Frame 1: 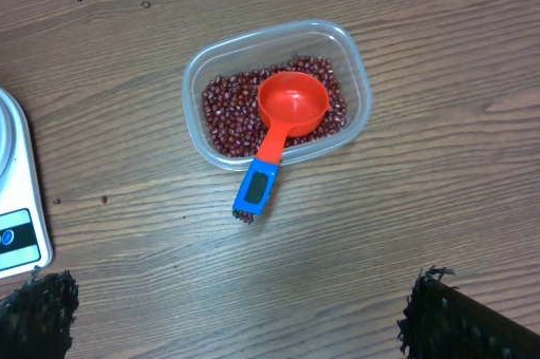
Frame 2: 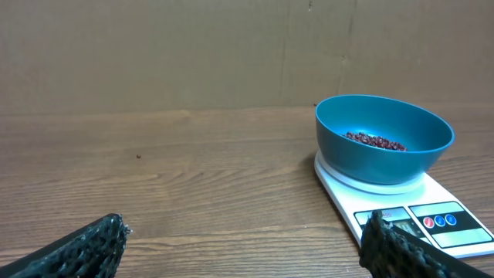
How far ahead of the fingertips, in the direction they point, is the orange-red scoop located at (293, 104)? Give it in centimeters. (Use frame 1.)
26.1cm
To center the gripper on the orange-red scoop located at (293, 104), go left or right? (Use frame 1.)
right
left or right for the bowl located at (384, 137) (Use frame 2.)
right
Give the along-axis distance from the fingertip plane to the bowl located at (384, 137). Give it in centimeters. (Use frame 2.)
28.6cm
